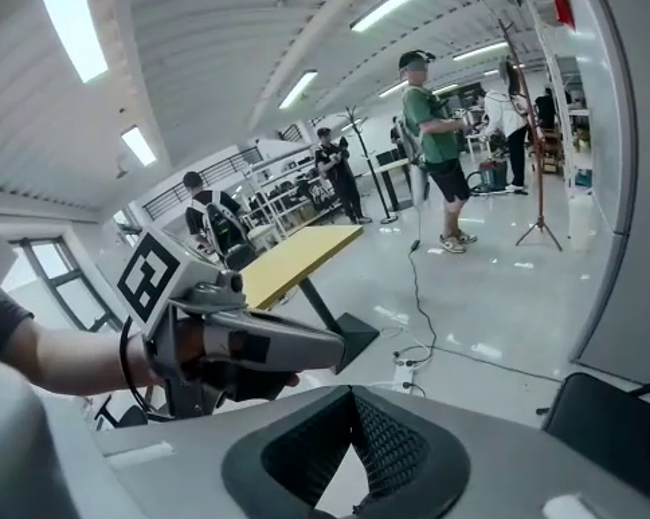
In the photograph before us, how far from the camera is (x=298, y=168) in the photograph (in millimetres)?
4133

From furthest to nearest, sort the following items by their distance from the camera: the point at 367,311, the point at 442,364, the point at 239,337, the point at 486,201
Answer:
the point at 486,201 > the point at 367,311 > the point at 442,364 > the point at 239,337

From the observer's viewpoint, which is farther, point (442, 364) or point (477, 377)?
point (442, 364)

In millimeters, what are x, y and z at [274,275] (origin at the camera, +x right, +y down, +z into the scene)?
(-231, 71, 925)

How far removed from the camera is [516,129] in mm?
1707

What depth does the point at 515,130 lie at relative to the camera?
173.0 centimetres

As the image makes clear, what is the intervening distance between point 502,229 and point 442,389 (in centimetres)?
172.3

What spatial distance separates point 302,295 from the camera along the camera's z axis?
2.207m

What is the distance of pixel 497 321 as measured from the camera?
34.55 inches

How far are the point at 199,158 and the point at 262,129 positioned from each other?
140.0 centimetres

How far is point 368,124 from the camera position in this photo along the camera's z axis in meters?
3.555

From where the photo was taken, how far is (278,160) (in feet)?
13.440

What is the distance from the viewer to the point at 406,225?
2.610 metres

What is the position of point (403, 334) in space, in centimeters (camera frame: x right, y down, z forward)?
(48.7, 46.8, 115.1)

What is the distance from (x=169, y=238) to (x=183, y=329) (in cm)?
6.6

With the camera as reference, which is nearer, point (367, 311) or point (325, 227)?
point (325, 227)

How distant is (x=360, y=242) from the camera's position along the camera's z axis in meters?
2.805

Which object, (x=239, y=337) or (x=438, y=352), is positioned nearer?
(x=239, y=337)

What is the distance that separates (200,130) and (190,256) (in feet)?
13.174

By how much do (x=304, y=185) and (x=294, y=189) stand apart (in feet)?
0.673

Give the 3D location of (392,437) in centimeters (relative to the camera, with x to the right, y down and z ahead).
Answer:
(2.5, 6.9, 5.8)

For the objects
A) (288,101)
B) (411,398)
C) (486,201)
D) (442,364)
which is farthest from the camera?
(288,101)

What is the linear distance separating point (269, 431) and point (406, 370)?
3.600 feet
